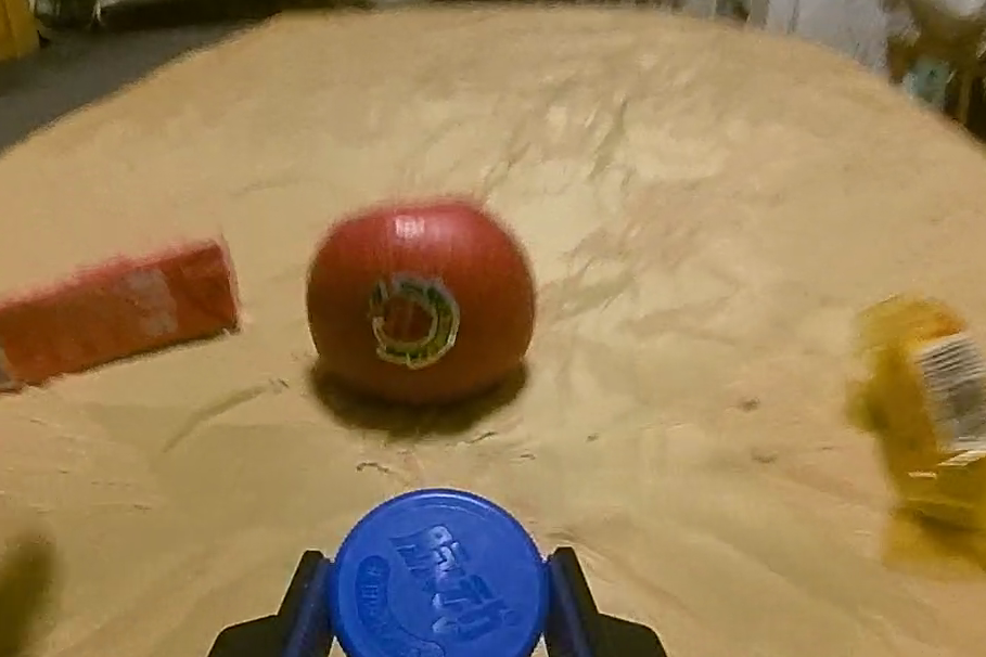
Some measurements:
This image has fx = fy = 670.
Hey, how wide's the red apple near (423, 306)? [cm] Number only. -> 6.9
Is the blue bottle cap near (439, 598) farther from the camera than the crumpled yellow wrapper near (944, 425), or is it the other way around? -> crumpled yellow wrapper
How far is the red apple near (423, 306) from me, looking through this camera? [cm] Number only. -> 18.4
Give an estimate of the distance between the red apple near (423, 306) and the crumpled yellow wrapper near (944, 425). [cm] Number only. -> 16.6
